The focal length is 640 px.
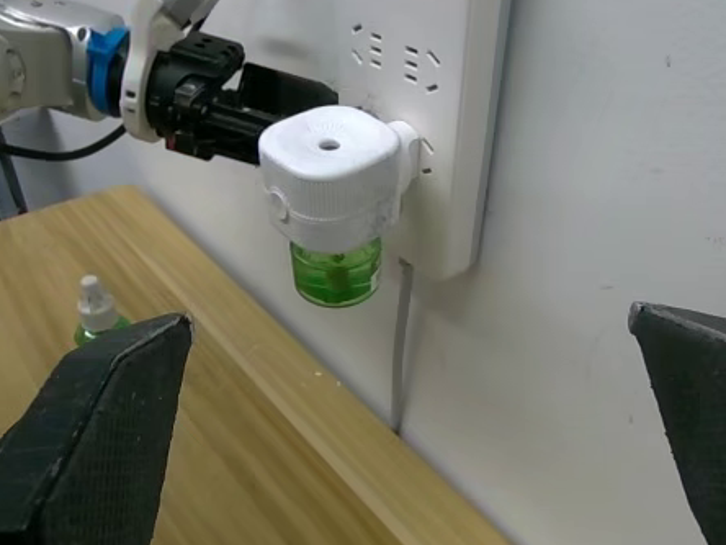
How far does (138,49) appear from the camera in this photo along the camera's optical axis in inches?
12.86

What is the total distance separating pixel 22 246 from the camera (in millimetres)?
662

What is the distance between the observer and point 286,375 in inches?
20.53

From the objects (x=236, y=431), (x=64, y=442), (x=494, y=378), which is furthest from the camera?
(x=236, y=431)

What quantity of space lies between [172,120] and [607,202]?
222mm

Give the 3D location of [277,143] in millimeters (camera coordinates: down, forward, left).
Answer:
(-55, 273, 37)

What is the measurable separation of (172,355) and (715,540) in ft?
0.256

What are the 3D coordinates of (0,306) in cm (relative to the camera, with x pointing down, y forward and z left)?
(3.2, 58.1, 33.4)

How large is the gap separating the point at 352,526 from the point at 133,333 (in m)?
0.364

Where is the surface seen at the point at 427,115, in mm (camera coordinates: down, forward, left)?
(-70, 283, -29)

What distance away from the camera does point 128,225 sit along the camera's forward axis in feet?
2.284

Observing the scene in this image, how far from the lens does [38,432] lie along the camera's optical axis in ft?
0.214

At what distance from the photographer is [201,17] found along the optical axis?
0.335 meters

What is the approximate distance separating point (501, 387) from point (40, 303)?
17.21 inches

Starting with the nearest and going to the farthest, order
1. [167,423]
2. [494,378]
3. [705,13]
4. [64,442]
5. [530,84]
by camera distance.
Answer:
[64,442] < [167,423] < [705,13] < [530,84] < [494,378]

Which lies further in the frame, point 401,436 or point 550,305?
point 401,436

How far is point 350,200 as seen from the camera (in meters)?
0.267

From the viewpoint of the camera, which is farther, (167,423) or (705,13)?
(705,13)

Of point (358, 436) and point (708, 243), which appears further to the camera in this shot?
point (358, 436)

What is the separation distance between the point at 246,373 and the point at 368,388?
103mm

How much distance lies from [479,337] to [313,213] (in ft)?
0.481

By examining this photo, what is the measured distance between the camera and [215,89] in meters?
0.336

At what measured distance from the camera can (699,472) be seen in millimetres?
86
